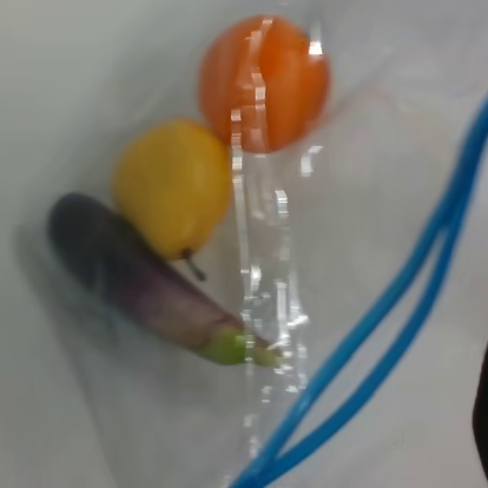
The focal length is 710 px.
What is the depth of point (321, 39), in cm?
51.8
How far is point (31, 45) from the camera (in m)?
0.550
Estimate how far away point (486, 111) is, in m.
0.465
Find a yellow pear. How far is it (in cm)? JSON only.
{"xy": [172, 176], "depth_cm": 43.0}
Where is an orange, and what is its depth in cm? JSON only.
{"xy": [264, 74], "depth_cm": 44.3}
